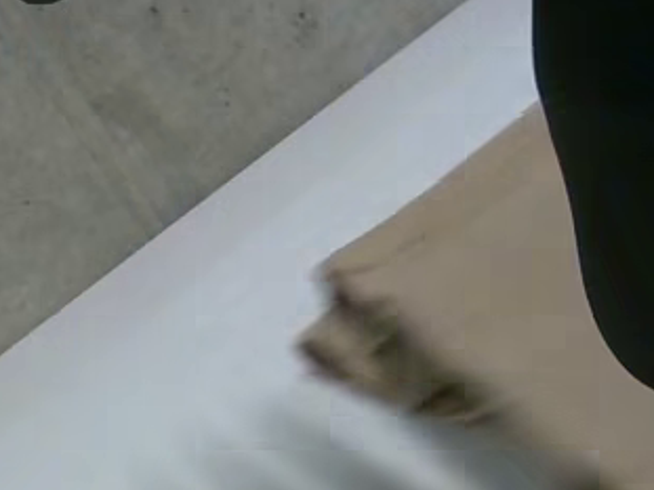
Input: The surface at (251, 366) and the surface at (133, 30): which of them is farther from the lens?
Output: surface at (133, 30)
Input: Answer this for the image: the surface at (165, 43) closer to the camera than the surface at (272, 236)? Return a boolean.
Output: False
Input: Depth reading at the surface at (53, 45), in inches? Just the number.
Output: 25.2
